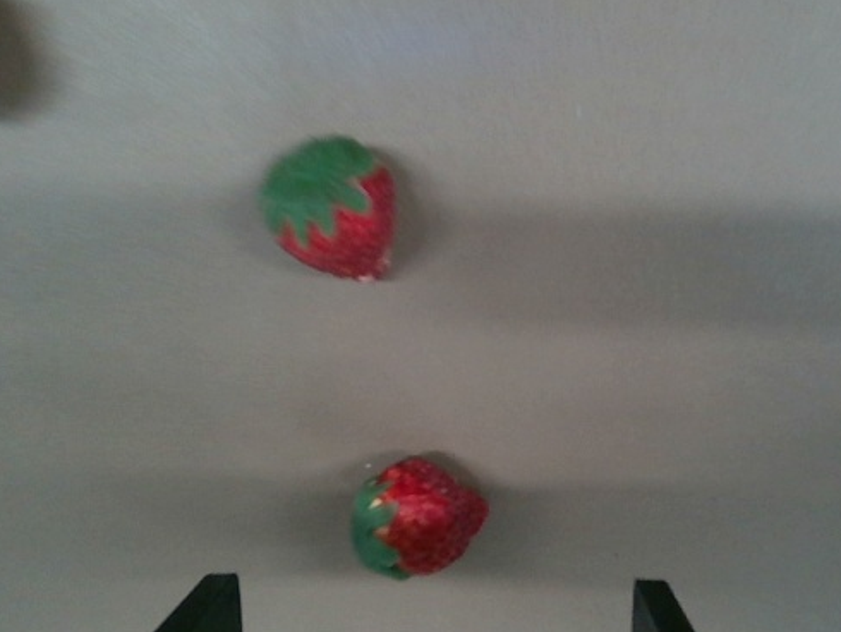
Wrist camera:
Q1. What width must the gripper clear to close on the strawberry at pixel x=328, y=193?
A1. ~1.2 inches

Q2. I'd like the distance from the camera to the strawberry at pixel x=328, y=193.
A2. ~5.8 inches

